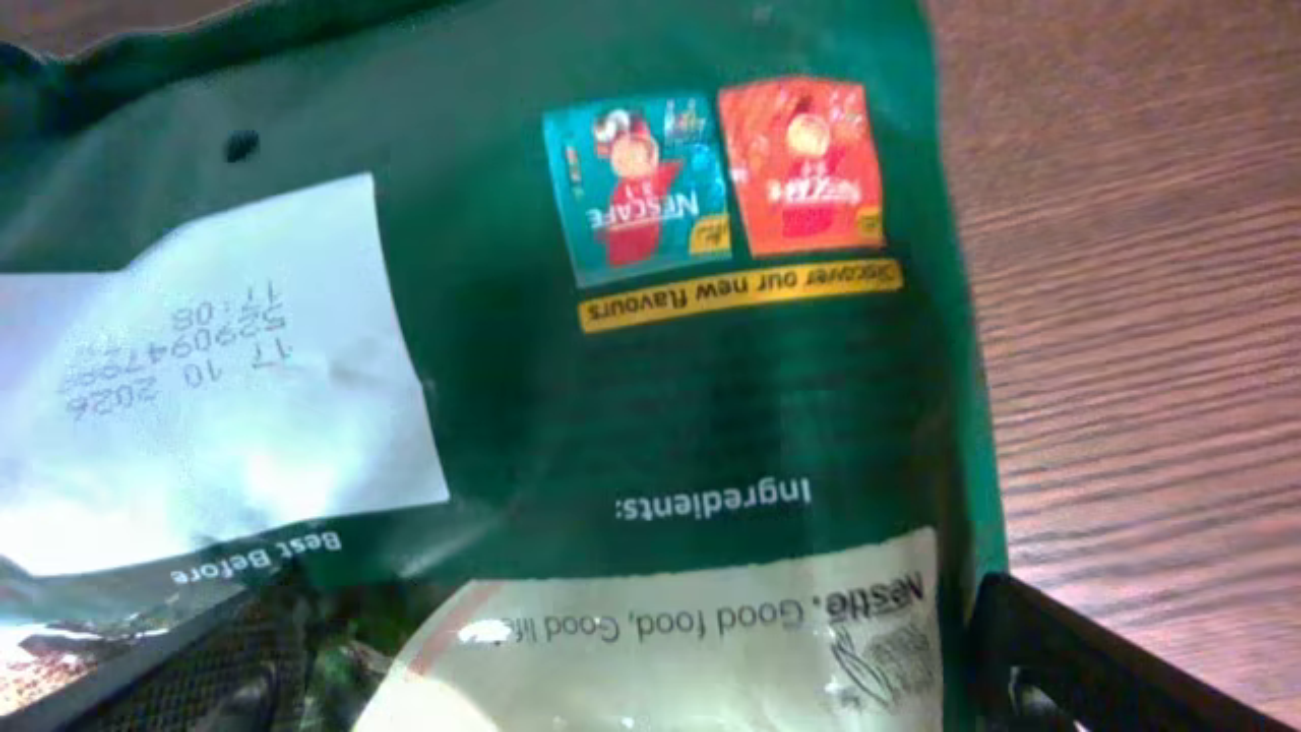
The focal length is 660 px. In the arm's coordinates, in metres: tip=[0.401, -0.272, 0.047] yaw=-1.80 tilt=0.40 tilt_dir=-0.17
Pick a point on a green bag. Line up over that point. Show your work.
Green bag: at (612, 444)
Spot straight below the gripper: (642, 606)
Gap right in the picture: about -0.003 m
Gap up in the picture: about 0.025 m
Picture right, in the arm's axes = (cos(yaw), sin(yaw)) = (cos(-1.80), sin(-1.80)) = (-0.227, -0.974)
Picture up, in the arm's axes = (-sin(yaw), cos(yaw)) = (0.974, -0.227)
Move = gap right * picture right + gap up * picture up = -0.003 * (-0.227, -0.974) + 0.025 * (0.974, -0.227) = (0.025, -0.003) m
Goal = tip + move = (0.401, -0.272) + (0.025, -0.003) = (0.426, -0.275) m
Length of the move = sqrt(0.025^2 + (-0.003)^2) = 0.025 m
Lined up before the move (within 0.02 m)? 0.025 >= 0.02, so no
